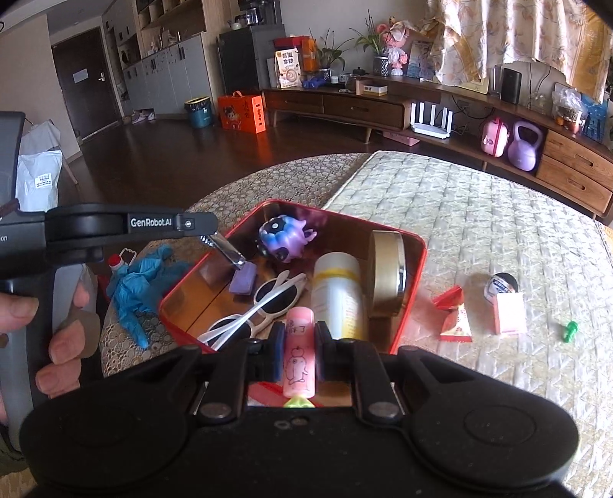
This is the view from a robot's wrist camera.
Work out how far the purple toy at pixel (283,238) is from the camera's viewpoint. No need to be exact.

I'd say 28 centimetres.

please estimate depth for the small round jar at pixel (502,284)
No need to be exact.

It's roughly 25 centimetres from the lens.

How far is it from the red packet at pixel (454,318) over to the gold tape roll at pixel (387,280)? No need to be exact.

Around 9 centimetres.

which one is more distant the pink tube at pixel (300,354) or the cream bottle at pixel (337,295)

The cream bottle.

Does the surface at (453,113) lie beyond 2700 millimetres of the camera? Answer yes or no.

No.

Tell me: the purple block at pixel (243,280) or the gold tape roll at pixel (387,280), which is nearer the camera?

I'd say the gold tape roll.

